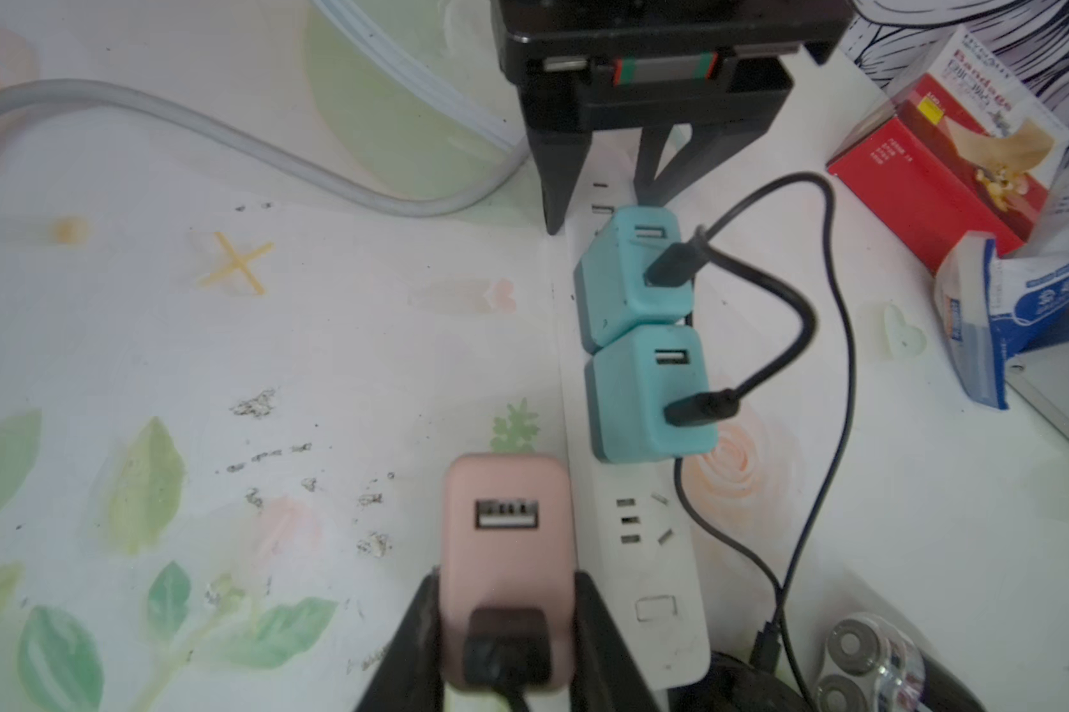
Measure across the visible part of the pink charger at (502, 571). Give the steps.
Physical size ≈ 2.5 cm
Endpoints: (440, 571), (574, 571)
Size in pixels = 574 - 440 = 134 px
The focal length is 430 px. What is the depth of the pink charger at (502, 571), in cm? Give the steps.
Depth = focal length × physical size / size in pixels = 430 × 2.5 / 134 = 8.0 cm
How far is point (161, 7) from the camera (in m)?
0.21
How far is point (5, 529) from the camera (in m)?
0.14
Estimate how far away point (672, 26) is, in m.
0.12
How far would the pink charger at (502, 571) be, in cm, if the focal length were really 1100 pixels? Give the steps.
Depth = focal length × physical size / size in pixels = 1100 × 2.5 / 134 = 20.5 cm
